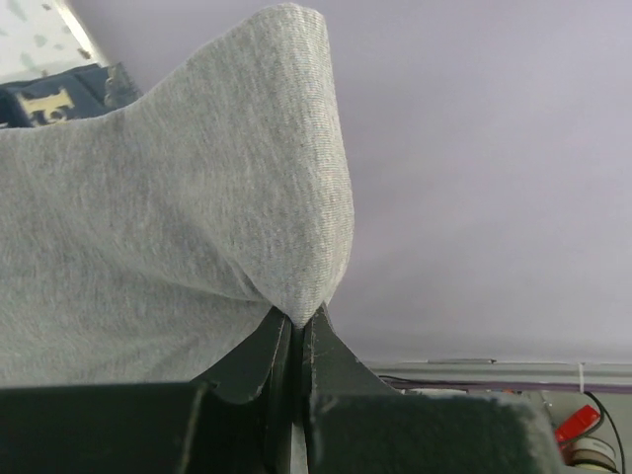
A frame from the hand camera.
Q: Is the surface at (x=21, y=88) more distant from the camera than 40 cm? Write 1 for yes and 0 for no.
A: 0
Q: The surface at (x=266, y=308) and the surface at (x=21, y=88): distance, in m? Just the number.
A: 0.273
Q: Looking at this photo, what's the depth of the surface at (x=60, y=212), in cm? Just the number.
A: 16.8
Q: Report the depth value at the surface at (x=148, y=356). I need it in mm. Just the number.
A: 170
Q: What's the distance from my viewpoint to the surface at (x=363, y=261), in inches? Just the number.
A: 21.2
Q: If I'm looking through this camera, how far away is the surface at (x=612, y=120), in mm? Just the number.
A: 338
